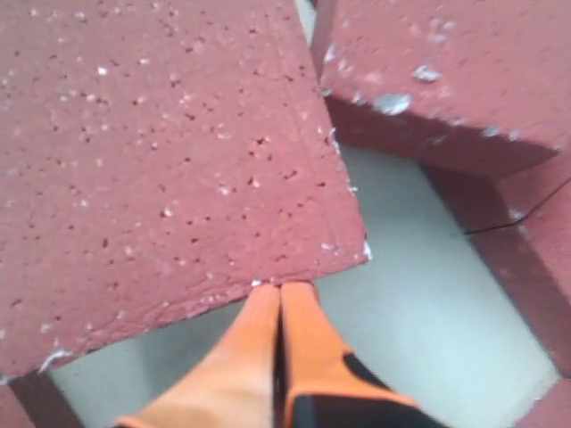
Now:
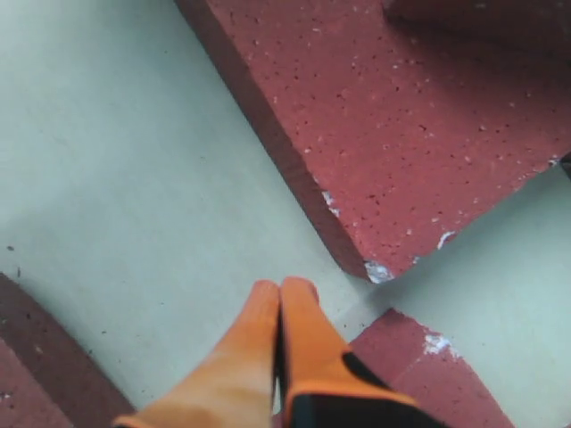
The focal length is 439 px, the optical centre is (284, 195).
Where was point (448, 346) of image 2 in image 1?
hidden
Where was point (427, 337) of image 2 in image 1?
hidden
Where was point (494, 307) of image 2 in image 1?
[424, 368]
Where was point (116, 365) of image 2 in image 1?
[100, 409]
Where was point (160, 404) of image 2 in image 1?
on the gripper
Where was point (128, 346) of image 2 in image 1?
[111, 393]
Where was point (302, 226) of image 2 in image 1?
hidden
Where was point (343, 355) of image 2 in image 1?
on the gripper
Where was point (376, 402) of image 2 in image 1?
on the gripper
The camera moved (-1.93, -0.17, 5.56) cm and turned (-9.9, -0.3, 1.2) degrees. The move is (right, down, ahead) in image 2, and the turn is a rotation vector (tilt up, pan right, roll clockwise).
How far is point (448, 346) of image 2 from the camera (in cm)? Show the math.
In image 1: hidden, so can't triangulate
Depth by eye ≈ 16.8 cm
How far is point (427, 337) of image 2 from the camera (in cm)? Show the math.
In image 1: hidden, so can't triangulate
Depth by eye ≈ 17.2 cm
